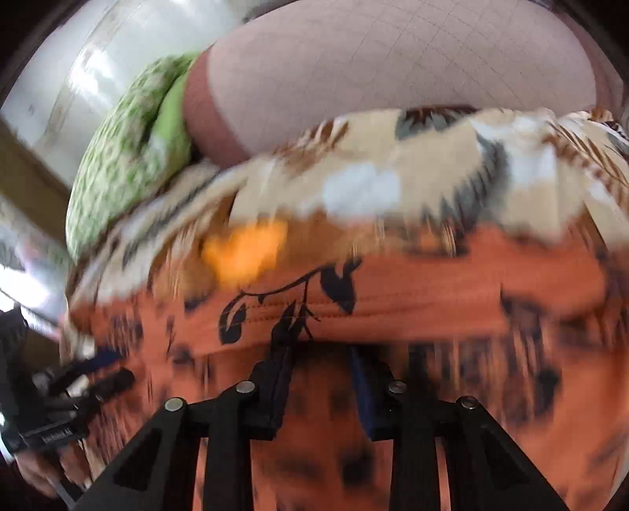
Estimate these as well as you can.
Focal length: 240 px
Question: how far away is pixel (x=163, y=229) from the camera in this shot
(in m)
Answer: The camera's distance to pixel (x=163, y=229) comes out to 0.295 meters.

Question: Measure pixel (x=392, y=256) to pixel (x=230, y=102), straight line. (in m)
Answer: The distance from pixel (x=392, y=256) to pixel (x=230, y=102) is 0.312 meters.

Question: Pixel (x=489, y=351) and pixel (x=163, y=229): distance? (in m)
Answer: The straight-line distance between pixel (x=489, y=351) and pixel (x=163, y=229) is 0.385 meters.

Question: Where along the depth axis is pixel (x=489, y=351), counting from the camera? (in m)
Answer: Pixel (x=489, y=351) appears at a camera distance of 0.092 meters.

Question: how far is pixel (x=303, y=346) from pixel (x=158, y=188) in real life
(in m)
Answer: The segment joining pixel (x=158, y=188) and pixel (x=303, y=346) has a length of 0.351 meters.

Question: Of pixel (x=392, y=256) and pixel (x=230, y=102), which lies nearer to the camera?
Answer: For pixel (x=392, y=256) versus pixel (x=230, y=102), closer to the camera is pixel (x=392, y=256).

